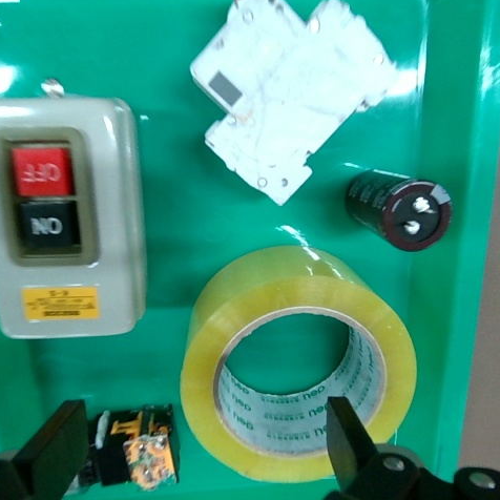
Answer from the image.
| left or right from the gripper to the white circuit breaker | right |
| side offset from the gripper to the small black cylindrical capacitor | 7.8 cm right |
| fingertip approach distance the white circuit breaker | 1.2 cm |
